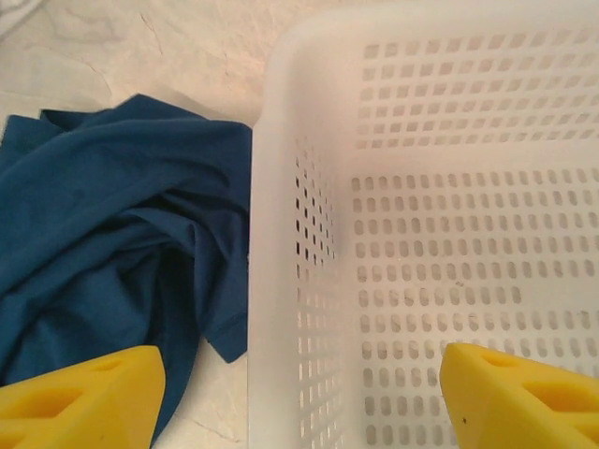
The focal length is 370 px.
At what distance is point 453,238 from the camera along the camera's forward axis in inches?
9.75

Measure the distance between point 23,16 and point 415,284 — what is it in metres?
0.40

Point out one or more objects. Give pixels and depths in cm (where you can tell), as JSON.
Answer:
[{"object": "perforated basket wall", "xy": [299, 282]}, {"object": "navy cloth", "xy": [113, 235], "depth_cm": 21.1}]

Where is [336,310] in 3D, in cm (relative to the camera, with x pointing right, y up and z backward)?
(2.6, -5.3, -23.0)

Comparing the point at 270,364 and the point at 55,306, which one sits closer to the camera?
the point at 270,364

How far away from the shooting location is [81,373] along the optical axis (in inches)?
2.96

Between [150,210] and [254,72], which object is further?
[254,72]

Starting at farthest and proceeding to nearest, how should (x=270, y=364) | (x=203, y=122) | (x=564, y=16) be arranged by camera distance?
(x=203, y=122) → (x=564, y=16) → (x=270, y=364)

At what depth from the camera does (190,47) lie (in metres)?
0.31

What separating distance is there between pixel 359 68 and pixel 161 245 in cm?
15.6

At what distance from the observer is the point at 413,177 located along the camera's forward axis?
26.2 cm

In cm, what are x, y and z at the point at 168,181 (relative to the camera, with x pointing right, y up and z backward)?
(-7.9, 2.7, -22.8)

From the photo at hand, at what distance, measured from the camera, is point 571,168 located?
25.5 cm

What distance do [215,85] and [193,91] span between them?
0.062 feet

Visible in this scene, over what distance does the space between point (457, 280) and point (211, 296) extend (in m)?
0.16

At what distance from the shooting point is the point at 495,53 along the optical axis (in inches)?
7.45

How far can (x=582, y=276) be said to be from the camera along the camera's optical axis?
0.769ft

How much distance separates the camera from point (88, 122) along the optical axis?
0.24 meters
